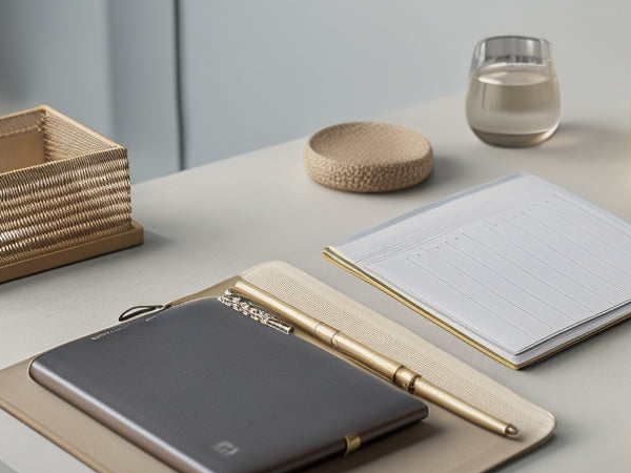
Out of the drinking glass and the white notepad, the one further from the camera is the drinking glass.
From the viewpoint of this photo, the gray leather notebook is 970 millimetres away.
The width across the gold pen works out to 9 millimetres.
